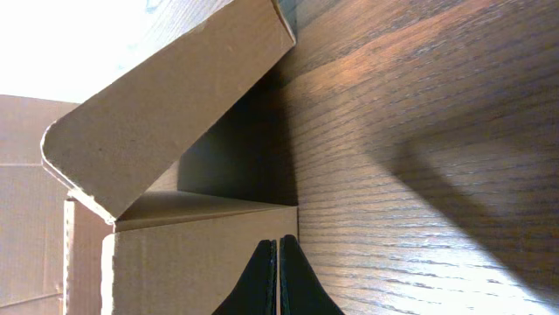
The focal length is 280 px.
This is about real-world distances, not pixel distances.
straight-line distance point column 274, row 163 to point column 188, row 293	9.2cm.
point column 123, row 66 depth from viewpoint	51.4cm.
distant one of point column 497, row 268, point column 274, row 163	Point column 274, row 163.
